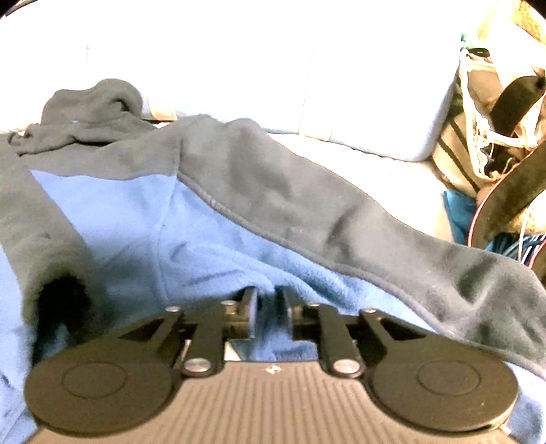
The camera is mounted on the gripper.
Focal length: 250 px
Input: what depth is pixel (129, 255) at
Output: Estimated at 17.7 cm.
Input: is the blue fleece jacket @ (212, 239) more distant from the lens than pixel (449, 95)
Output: no
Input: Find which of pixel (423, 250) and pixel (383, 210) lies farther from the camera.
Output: Pixel (383, 210) is the farther one.
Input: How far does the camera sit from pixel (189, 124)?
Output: It's roughly 24.3 cm from the lens.
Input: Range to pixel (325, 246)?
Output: The camera is 18.5 cm from pixel (325, 246).
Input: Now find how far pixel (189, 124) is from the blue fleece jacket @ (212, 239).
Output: My estimate is 13.8 cm.
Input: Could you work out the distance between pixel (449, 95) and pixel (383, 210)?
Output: That's roughly 21.2 cm.
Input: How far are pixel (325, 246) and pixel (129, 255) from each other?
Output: Roughly 15.2 cm.
